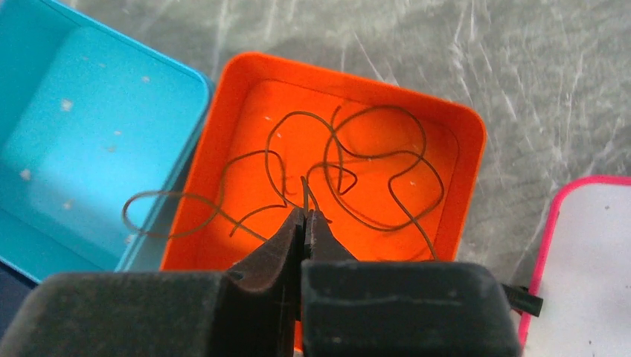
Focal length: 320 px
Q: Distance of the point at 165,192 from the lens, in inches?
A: About 8.6 in.
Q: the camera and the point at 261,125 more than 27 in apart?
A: No.
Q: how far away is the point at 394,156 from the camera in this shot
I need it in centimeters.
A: About 26.4 cm.
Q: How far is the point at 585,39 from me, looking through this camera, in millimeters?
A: About 262 mm.
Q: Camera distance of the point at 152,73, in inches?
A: About 11.2 in.
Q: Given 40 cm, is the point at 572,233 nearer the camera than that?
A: Yes.
